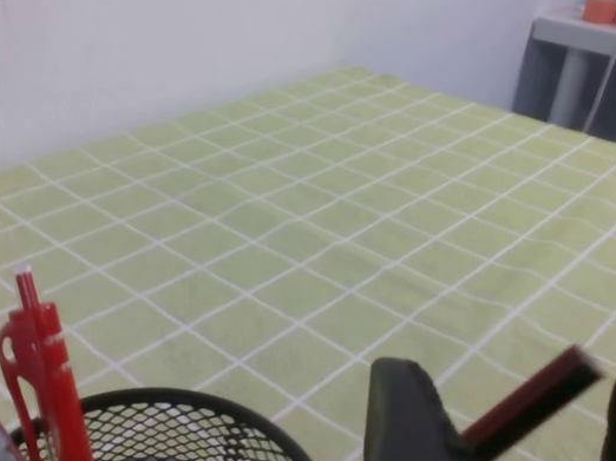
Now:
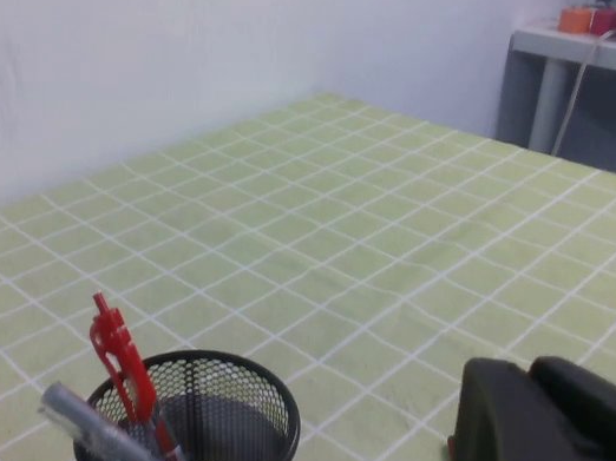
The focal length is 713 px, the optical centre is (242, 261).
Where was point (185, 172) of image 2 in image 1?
[204, 147]
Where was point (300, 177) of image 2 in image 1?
[344, 158]
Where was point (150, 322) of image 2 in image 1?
[187, 333]
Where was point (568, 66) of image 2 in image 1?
[591, 58]
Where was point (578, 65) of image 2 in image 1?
[607, 57]
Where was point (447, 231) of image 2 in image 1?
[539, 228]
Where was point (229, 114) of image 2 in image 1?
[247, 84]
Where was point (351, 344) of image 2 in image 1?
[461, 372]
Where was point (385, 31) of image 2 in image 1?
[415, 2]
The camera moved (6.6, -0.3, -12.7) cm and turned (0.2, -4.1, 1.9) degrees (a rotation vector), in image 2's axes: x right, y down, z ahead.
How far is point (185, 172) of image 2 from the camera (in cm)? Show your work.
Same point in image 1: (204, 147)
Lens distortion: small
Corrected for the turn = (204, 147) rotated by (-0.2, 4.1, -1.9) degrees = (251, 150)
Parallax in x = 251 - 185 = 66 px
Pixels from centre = 251 - 242 = 9 px
Depth = (focal length * move right - pixels from centre * move ahead) / parallax = (713 * 6.6 - 9 * (-12.7)) / 66 = (4705.8 - (-114.3)) / 66 = 4820.1 / 66 = 73.0 cm
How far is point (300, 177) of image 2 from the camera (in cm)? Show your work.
Same point in image 1: (344, 158)
Lens distortion: small
Corrected for the turn = (344, 158) rotated by (-0.2, 4.1, -1.9) degrees = (393, 155)
Parallax in x = 393 - 300 = 93 px
Pixels from centre = 393 - 242 = 151 px
Depth = (focal length * move right - pixels from centre * move ahead) / parallax = (713 * 6.6 - 151 * (-12.7)) / 93 = (4705.8 - (-1917.7)) / 93 = 6623.5 / 93 = 71.2 cm
